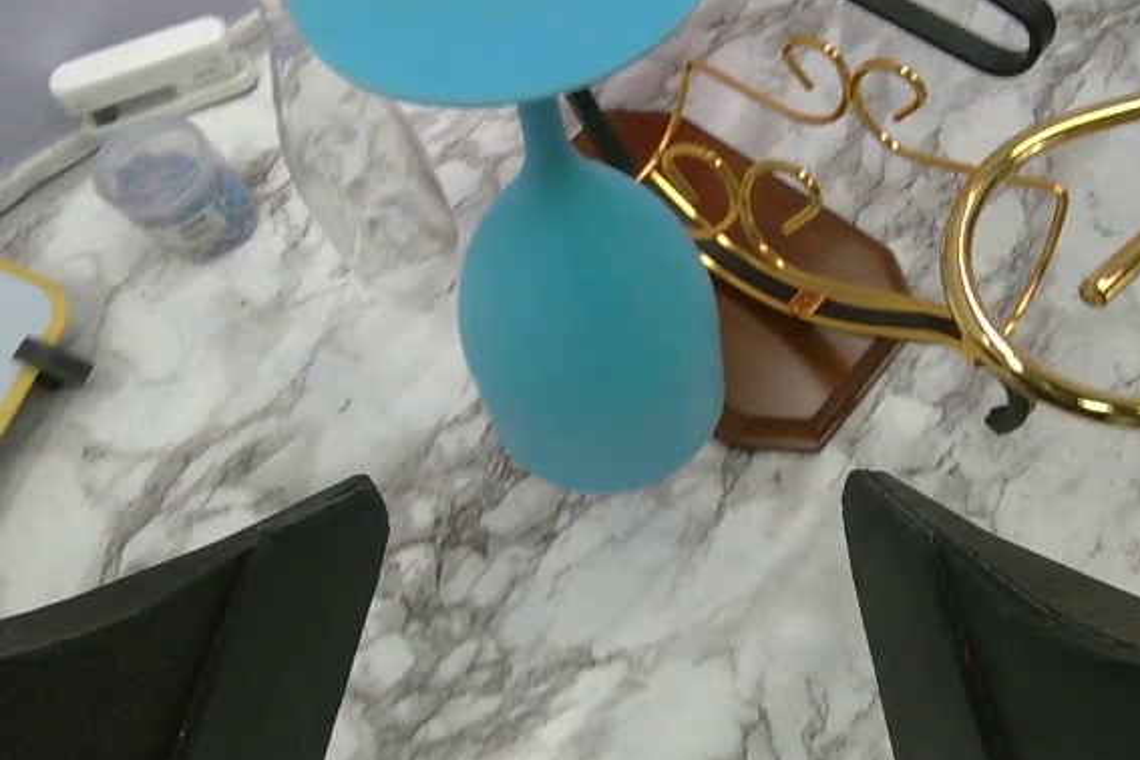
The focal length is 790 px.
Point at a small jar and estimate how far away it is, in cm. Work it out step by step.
Pixel: (177, 181)
Endpoints: (140, 228), (211, 143)
Size in the image = sqrt((211 - 140)^2 + (228 - 143)^2) = 111 px
Actual size: about 5.6 cm
Distance from the camera = focal length * actual size / size in the image = 790 * 5.6 / 111 = 39.9 cm
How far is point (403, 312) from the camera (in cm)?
42.1
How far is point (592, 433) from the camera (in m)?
0.237
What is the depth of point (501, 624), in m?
0.359
